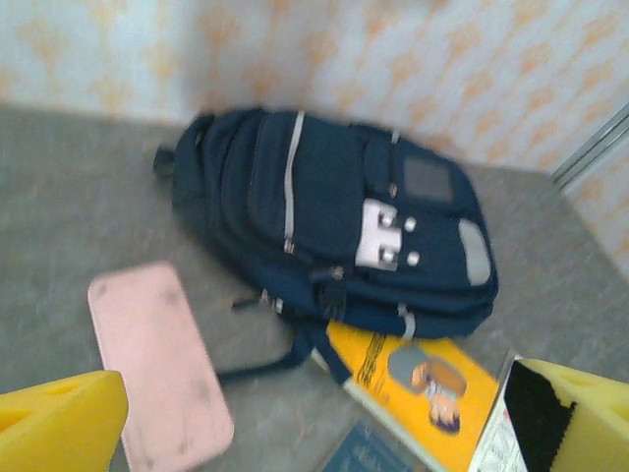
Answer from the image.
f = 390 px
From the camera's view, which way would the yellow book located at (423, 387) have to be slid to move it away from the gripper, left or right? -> right
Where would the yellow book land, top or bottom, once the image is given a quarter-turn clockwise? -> bottom
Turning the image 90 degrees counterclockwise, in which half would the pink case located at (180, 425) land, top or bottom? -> bottom
